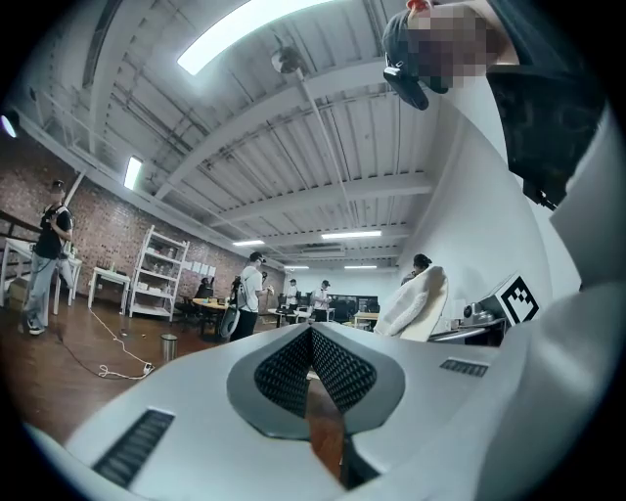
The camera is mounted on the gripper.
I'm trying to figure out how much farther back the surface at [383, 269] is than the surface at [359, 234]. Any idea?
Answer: 2.16 meters
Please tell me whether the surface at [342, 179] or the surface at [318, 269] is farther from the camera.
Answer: the surface at [318, 269]
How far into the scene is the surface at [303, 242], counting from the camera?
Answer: 4.24 meters
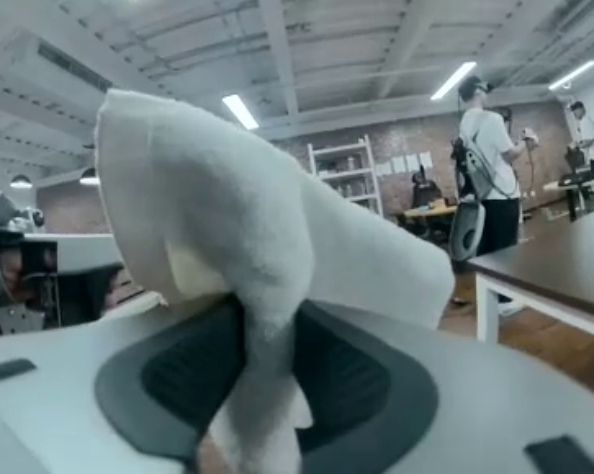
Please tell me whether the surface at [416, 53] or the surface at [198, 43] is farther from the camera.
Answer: the surface at [416, 53]
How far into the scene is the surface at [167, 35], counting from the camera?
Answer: 1.71 meters
